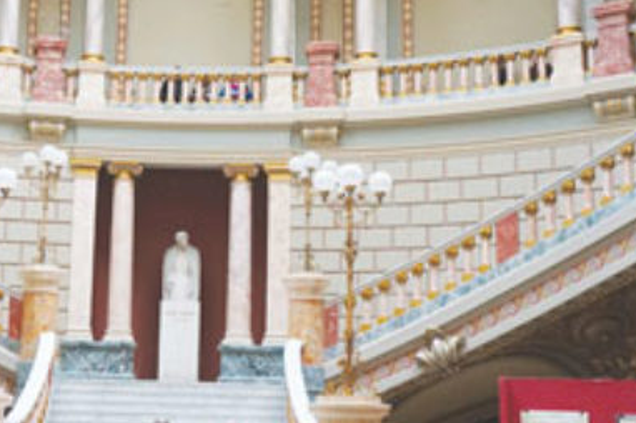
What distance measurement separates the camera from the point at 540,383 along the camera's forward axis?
30.0 ft

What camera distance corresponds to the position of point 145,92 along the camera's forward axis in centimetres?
1664

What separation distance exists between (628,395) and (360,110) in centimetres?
781

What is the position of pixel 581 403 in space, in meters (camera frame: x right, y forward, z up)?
(1.99, 9.03, -1.46)

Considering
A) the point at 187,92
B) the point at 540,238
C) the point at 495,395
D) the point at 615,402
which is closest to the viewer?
the point at 615,402

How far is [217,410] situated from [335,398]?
2579 millimetres

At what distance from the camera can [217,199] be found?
1717cm

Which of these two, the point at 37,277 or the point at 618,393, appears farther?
the point at 37,277

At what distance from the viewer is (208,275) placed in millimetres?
17082

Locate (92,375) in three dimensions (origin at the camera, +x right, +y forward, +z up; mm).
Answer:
(-2780, 14028, -2028)

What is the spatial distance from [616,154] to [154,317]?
26.1 feet

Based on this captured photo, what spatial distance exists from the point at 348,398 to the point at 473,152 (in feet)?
21.5

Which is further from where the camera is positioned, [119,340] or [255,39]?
[255,39]

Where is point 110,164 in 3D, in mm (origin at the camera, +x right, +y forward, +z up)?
(-2920, 16118, 673)

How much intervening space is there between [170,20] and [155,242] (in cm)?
369

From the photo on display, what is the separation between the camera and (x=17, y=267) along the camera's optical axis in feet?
53.0

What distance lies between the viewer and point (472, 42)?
1777 cm

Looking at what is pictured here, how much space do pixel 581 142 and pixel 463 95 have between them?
1.67 meters

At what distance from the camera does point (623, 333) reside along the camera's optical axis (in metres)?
11.9

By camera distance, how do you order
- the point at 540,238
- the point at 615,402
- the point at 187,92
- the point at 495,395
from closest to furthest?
the point at 615,402, the point at 540,238, the point at 495,395, the point at 187,92

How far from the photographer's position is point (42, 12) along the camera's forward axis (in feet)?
59.2

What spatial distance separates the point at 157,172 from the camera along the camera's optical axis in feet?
56.2

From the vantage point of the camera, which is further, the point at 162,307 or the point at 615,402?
the point at 162,307
